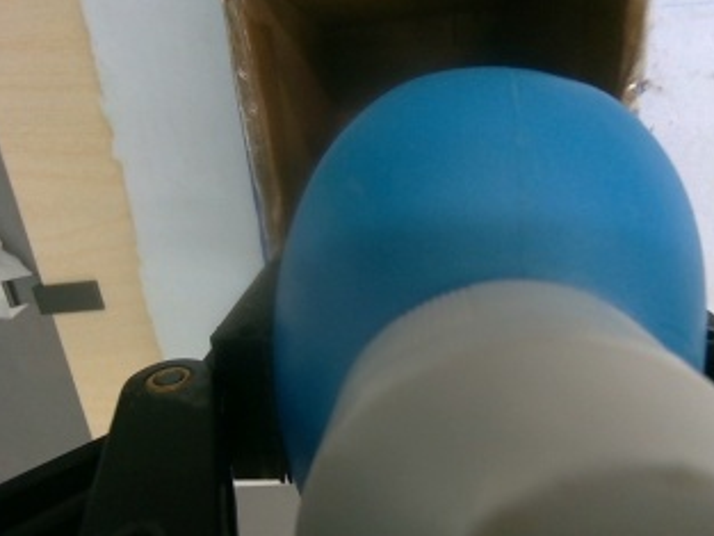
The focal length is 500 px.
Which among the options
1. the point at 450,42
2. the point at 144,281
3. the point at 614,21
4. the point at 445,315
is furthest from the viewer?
the point at 144,281

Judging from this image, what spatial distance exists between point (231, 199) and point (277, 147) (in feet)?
0.596

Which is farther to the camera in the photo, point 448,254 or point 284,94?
point 284,94

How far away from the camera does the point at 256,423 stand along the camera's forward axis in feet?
0.316

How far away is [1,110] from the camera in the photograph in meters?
0.319

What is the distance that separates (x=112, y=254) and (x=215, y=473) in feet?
1.012

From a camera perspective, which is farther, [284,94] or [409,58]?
[409,58]

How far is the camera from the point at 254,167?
0.134 meters

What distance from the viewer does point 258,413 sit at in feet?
0.315

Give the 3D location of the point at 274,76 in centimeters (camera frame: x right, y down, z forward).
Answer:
(-2.3, -5.5, 14.6)

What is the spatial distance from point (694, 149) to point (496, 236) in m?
0.269

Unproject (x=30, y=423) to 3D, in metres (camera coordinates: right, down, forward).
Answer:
(-0.764, 0.366, 1.232)

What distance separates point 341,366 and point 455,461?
3.3 centimetres

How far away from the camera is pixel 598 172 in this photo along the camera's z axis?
7.9 centimetres

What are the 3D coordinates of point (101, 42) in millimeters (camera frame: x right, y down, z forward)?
(-143, -128, 292)

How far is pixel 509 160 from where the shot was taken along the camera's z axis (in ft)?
0.257

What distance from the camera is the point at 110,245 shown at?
339 millimetres

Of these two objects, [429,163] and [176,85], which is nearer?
[429,163]

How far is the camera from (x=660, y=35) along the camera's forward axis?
0.254 metres

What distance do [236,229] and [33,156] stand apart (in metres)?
0.134

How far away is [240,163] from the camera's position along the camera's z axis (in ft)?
0.999

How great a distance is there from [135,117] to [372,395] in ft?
0.968

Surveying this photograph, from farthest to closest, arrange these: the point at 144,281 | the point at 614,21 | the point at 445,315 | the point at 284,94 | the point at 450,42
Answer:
the point at 144,281 → the point at 450,42 → the point at 284,94 → the point at 614,21 → the point at 445,315
